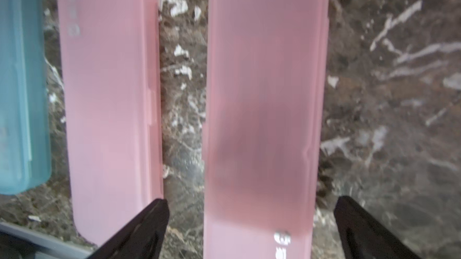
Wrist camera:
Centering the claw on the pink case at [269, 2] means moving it 1 centimetre right and 9 centimetres up.
